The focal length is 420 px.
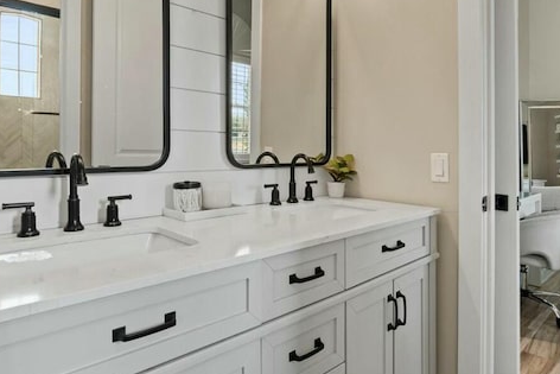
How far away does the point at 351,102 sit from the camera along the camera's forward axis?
2.06m

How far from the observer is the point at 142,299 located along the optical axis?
83 cm

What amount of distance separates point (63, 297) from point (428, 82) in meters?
1.56

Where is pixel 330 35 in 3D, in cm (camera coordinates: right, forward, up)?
(25, 207, 77)

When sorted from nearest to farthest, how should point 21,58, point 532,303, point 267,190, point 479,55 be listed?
point 21,58
point 479,55
point 267,190
point 532,303

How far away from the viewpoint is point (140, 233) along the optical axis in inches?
51.0

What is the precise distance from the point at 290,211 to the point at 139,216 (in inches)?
23.0

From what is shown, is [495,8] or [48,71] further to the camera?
[495,8]

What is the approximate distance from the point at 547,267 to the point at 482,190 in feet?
5.42

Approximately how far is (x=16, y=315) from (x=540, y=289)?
12.4 feet

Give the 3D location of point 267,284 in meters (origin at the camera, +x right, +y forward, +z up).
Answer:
(-0.03, 1.07, -0.24)

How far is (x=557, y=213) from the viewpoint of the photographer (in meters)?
2.94

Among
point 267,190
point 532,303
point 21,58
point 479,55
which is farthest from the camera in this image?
point 532,303

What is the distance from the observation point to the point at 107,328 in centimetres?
79

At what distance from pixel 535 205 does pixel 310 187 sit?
2.24 meters

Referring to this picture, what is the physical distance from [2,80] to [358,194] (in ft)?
4.93

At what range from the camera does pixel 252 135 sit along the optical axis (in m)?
1.81

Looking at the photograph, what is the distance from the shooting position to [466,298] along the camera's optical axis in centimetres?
169

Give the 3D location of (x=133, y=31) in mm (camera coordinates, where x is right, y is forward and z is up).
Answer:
(-503, 1413, 534)

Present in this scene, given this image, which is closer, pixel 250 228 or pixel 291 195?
pixel 250 228

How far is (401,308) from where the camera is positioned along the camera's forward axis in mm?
1553

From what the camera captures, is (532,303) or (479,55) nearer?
(479,55)

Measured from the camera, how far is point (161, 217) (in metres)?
1.48
